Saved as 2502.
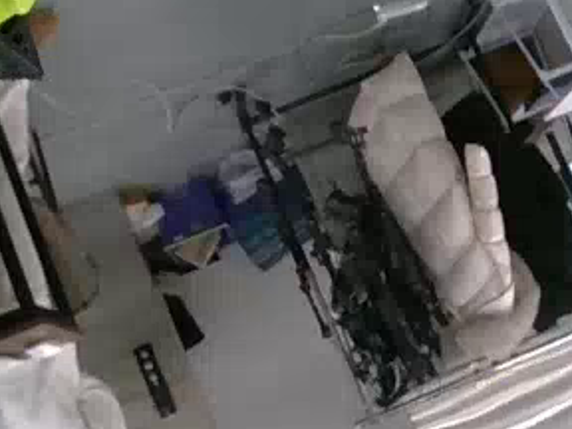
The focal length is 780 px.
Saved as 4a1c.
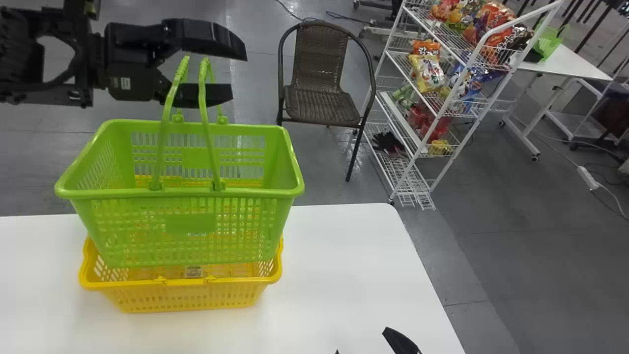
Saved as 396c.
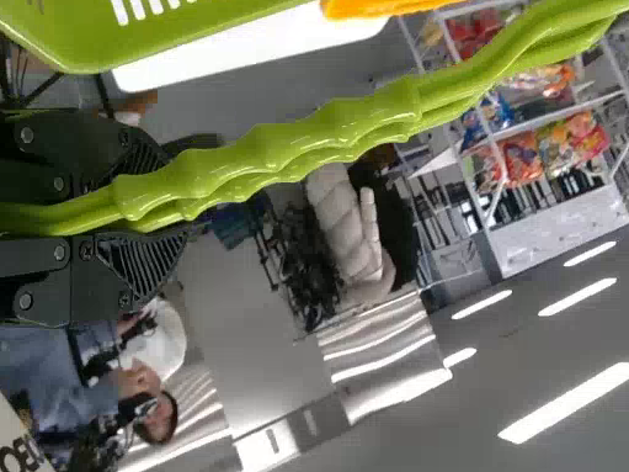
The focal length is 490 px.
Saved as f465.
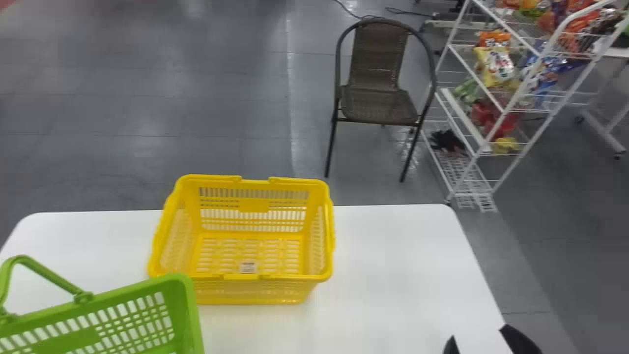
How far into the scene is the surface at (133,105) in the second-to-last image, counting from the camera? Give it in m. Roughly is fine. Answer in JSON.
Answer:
{"estimate_m": 2.4}
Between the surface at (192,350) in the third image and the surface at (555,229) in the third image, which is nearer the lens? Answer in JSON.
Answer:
{"estimate": "surface at (555,229) in the third image"}
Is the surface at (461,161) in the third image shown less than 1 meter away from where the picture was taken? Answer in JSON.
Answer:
{"estimate": false}
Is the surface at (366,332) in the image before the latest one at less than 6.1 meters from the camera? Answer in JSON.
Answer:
{"estimate": true}
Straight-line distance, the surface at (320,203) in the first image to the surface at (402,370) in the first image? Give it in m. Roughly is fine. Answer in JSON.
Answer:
{"estimate_m": 0.9}
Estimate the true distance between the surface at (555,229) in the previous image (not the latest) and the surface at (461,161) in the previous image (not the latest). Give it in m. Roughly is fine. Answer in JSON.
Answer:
{"estimate_m": 0.5}
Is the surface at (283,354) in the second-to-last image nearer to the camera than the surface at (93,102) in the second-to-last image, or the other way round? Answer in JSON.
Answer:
{"estimate": "surface at (93,102) in the second-to-last image"}
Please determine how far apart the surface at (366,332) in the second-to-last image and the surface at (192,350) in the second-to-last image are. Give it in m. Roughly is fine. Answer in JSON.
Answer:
{"estimate_m": 1.4}
